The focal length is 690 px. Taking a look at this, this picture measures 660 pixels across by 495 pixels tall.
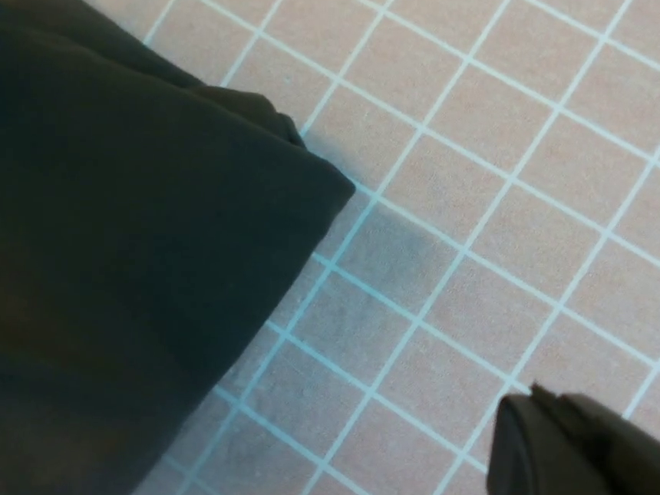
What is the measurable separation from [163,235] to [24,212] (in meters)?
0.065

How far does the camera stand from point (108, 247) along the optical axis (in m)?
0.307

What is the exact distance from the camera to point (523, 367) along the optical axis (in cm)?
31.7

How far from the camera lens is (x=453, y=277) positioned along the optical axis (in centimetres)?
32.6

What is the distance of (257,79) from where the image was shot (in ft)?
1.147

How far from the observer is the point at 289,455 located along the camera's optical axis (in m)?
0.319

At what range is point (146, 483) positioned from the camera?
0.323 meters

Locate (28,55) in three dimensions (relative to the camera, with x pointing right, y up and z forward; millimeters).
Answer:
(-140, 89, 320)

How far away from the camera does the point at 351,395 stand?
321 mm

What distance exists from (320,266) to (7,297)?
14.2 centimetres

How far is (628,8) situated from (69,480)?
13.12 inches

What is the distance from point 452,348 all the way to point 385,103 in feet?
0.397

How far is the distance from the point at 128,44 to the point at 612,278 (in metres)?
0.257

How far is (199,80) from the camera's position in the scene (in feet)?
1.142

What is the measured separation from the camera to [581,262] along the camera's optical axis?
1.056 ft

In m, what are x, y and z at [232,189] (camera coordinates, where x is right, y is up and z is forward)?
(-0.044, 0.026, 0.309)

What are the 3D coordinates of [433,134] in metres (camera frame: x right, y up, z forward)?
(0.049, 0.054, 0.337)

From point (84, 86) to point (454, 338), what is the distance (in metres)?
0.206
